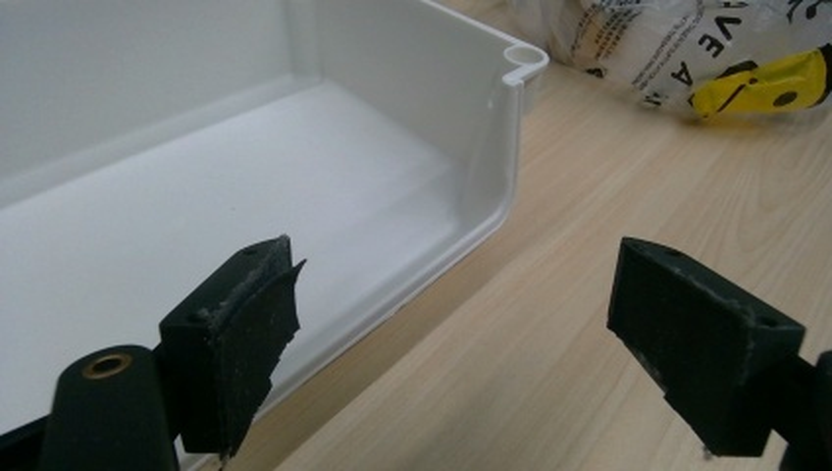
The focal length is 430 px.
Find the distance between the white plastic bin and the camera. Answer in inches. About 9.8 inches from the camera.
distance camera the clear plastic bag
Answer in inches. Close to 10.1 inches.
